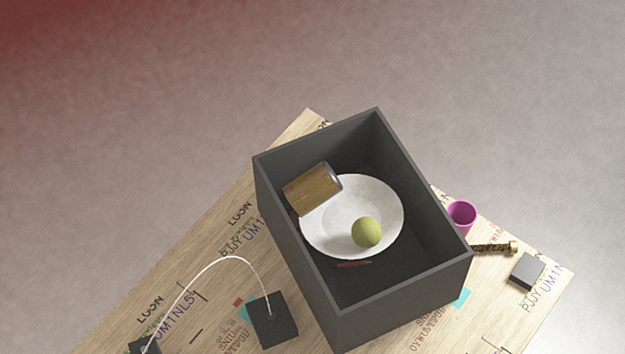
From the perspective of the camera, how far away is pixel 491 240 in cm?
190.0

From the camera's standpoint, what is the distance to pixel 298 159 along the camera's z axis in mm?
1837

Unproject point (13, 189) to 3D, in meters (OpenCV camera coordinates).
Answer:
(-0.962, 0.039, 2.697)

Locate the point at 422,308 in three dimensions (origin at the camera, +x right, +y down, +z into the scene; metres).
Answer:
(0.232, 0.277, 1.762)

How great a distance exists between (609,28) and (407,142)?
36.11 inches

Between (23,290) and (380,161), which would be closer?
(380,161)

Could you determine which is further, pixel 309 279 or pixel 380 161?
pixel 380 161

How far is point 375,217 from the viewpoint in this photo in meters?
1.774

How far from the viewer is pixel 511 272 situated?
1830 millimetres

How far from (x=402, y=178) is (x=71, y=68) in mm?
1587

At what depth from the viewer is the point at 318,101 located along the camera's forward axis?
113.38 inches

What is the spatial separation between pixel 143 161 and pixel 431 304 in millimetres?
1310

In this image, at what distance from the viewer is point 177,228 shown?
262.0 cm

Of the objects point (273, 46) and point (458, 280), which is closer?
point (458, 280)

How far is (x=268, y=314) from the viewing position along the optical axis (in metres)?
1.766

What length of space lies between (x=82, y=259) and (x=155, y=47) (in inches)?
33.75

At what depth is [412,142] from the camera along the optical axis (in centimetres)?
278.8

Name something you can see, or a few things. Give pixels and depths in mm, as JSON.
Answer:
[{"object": "can", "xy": [312, 189], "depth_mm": 1705}, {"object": "plate", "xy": [347, 209], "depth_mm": 1791}]
